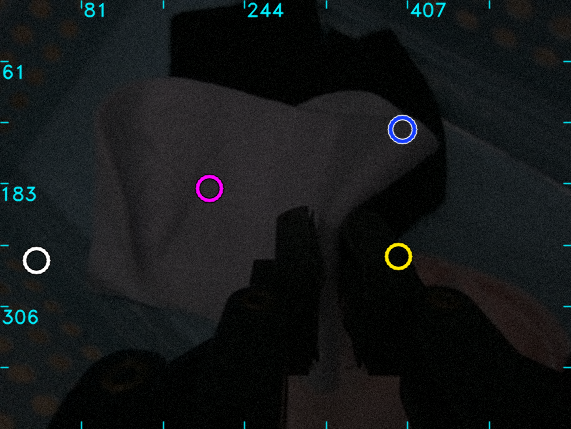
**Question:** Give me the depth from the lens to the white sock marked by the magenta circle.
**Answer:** The camera is 13.8 cm from the white sock marked by the magenta circle.

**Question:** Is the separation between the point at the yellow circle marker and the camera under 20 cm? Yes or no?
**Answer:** Yes

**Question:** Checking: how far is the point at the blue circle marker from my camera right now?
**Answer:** Its depth is about 10.5 cm.

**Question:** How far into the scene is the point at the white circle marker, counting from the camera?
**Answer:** Roughly 19.6 cm.

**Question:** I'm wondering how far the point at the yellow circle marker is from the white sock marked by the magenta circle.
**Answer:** About 7.9 cm, straight-line.

